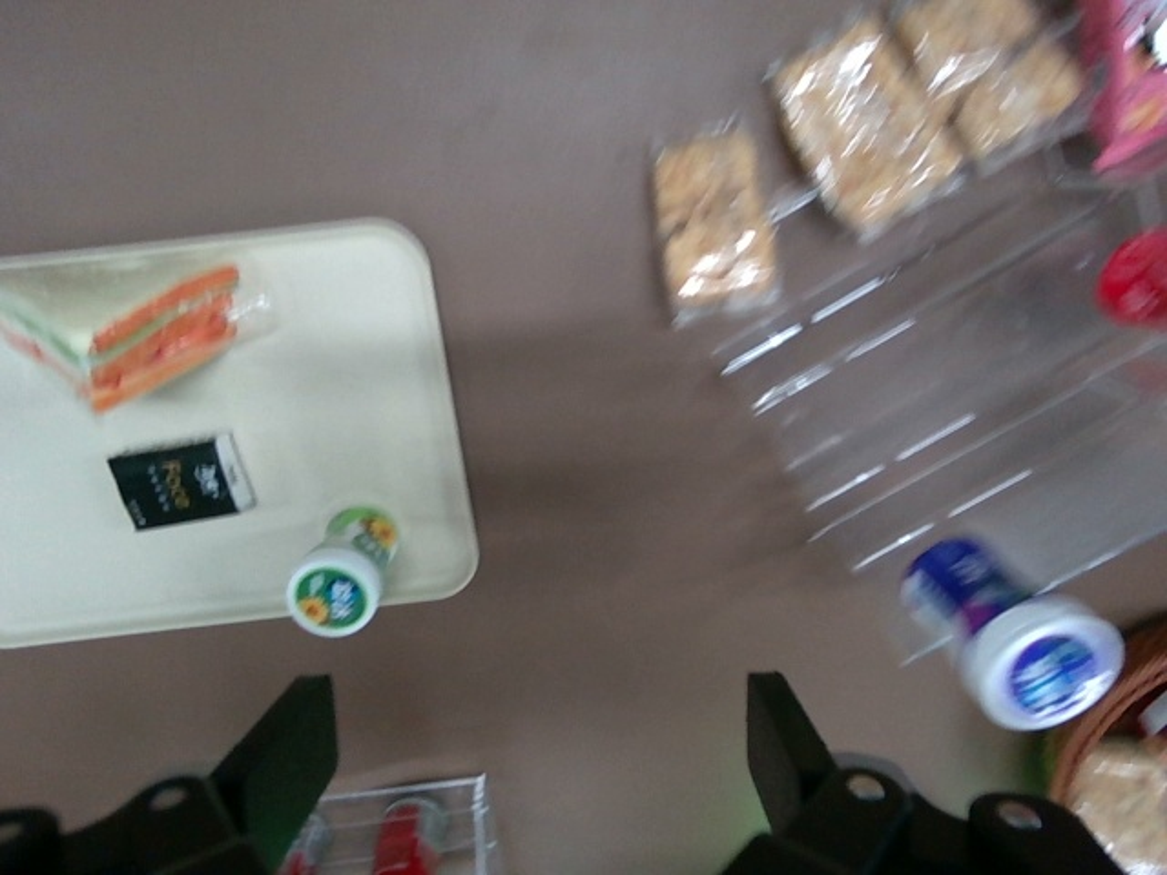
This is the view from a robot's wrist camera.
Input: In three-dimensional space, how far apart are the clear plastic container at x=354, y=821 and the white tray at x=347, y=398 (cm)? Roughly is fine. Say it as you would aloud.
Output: thirty-six centimetres
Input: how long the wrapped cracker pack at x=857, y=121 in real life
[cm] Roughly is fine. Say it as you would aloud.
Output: eleven centimetres
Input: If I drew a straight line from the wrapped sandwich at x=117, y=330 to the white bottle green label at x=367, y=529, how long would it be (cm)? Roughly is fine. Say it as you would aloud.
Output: nineteen centimetres
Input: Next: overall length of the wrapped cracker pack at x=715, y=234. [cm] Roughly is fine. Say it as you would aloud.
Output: eleven centimetres
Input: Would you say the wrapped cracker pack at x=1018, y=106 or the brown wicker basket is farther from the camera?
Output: the brown wicker basket
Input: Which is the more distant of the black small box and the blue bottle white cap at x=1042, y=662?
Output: the black small box
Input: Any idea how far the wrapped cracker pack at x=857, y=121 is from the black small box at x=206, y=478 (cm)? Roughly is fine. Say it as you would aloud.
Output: forty-six centimetres
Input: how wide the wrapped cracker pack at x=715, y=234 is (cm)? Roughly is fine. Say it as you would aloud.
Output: seven centimetres
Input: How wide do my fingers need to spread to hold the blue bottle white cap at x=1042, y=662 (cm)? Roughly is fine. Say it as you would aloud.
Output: six centimetres
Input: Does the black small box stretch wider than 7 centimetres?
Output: no
